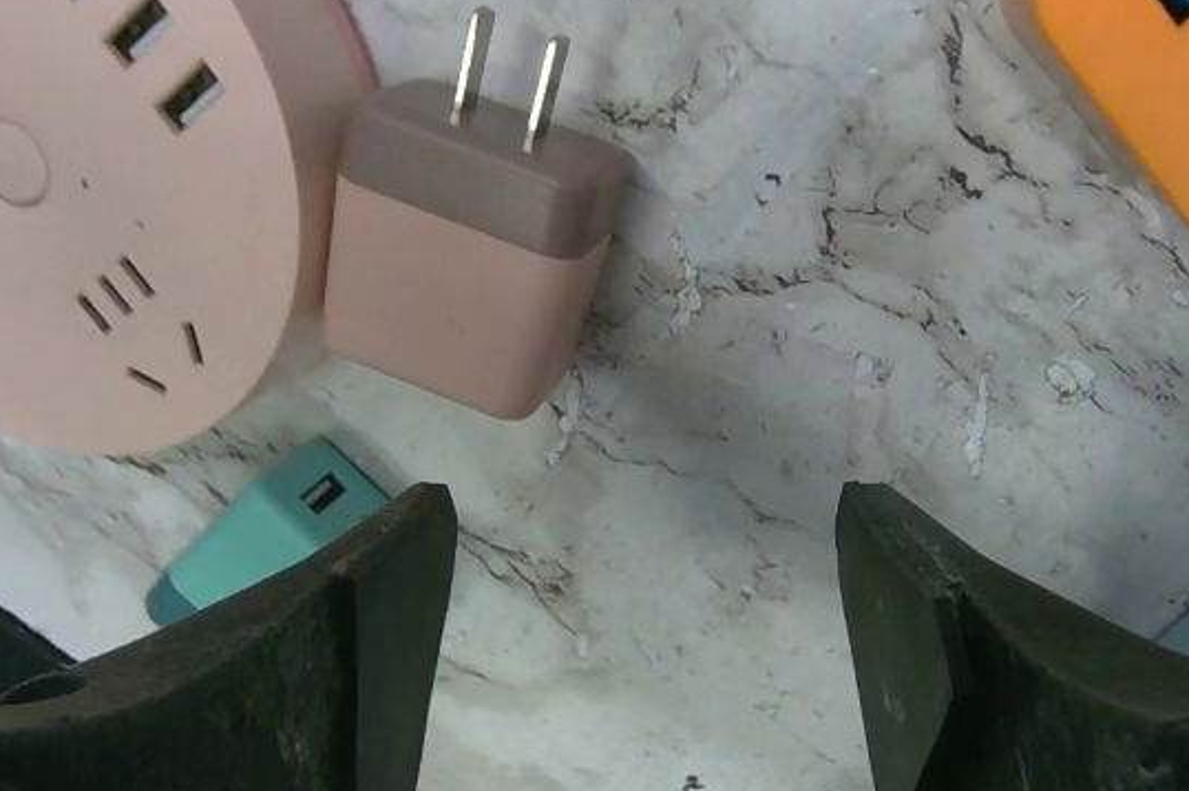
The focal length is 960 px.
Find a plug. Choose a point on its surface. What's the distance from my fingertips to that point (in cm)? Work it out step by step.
Where the fingertips would meet: at (648, 500), depth ≈ 14.9 cm
Plug: at (310, 498), depth ≈ 18.6 cm
Ahead = object depth - fingertip depth = 18.6 - 14.9 = 3.7 cm
Right of the fingertips ≈ -6.8 cm
Down from the fingertips ≈ 0.4 cm
Straight-line distance = √(ahead² + right² + down²) = √(3.7² + (-6.8)² + 0.4²) = 7.8 cm
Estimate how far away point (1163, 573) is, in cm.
17.3
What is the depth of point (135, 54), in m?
0.147
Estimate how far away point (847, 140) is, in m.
0.157
